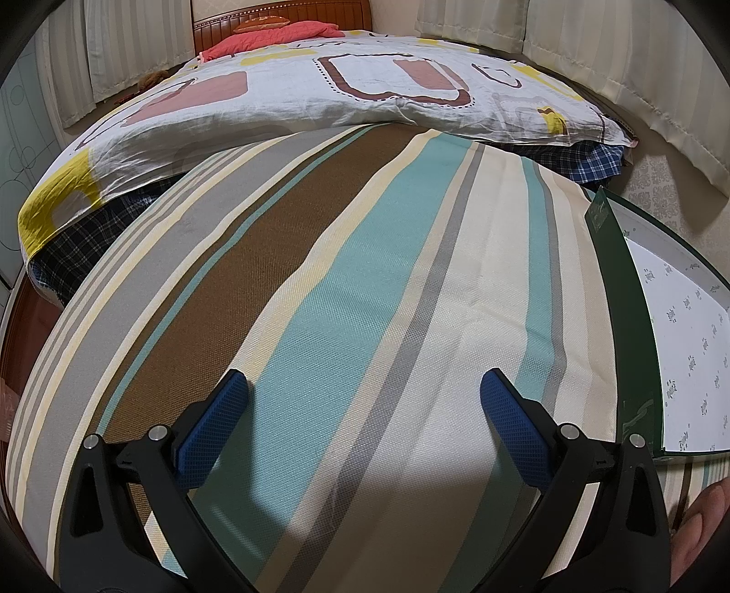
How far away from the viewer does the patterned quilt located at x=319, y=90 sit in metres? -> 0.305 m
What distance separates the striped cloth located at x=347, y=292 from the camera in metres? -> 0.139 m
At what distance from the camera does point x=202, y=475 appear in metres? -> 0.063 m
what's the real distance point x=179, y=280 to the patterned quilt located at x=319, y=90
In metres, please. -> 0.317 m
